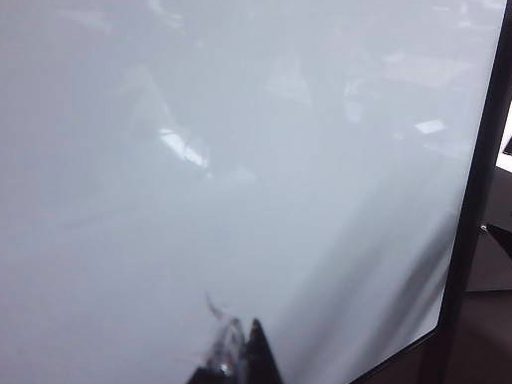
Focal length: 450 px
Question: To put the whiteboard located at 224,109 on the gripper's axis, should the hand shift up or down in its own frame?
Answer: down

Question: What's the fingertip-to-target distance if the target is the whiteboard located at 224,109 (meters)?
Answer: 0.261

